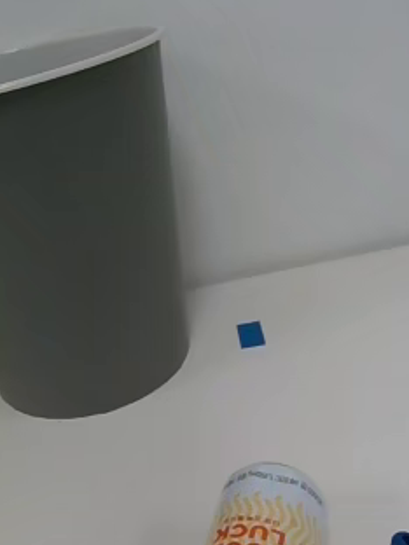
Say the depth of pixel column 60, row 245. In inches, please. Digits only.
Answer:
16.4
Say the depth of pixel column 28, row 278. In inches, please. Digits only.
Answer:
16.7
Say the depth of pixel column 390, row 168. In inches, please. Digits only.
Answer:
24.6
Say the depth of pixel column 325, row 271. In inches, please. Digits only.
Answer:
24.7
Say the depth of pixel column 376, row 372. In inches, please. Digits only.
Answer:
18.7
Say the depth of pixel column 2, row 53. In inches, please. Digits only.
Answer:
21.5
